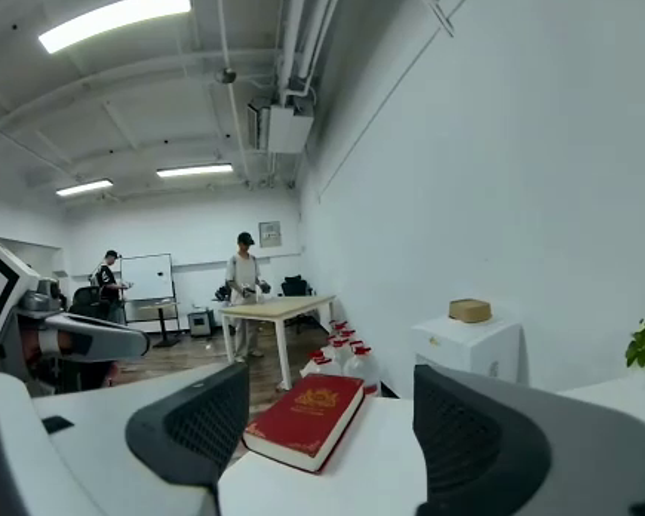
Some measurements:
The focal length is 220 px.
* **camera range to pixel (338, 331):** 2111 mm
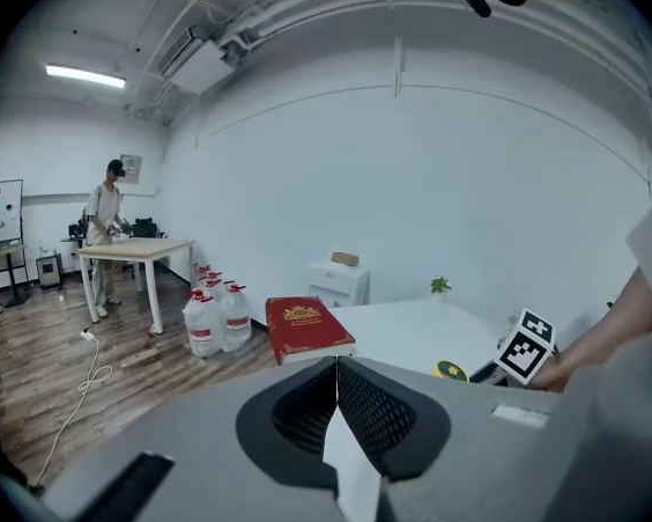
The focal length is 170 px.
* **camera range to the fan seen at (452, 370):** 258 mm
